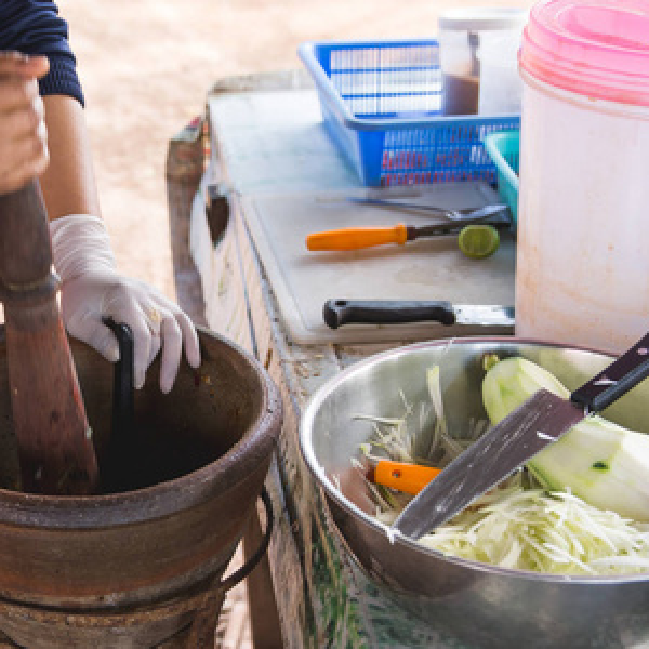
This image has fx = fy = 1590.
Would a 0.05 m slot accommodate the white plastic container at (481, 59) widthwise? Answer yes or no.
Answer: no
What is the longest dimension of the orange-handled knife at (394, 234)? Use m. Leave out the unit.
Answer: 0.21
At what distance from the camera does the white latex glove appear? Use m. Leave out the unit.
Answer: 1.38
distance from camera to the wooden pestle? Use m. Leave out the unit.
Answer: 1.21
